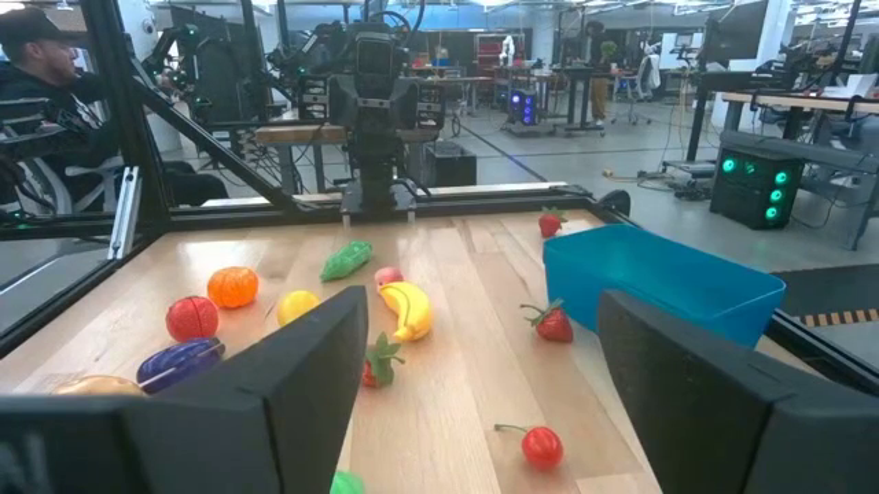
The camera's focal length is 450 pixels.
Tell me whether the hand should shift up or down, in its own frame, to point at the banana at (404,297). down
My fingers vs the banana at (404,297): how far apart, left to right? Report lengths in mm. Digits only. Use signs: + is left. 45
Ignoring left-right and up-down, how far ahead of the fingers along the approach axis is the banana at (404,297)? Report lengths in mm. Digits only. 310
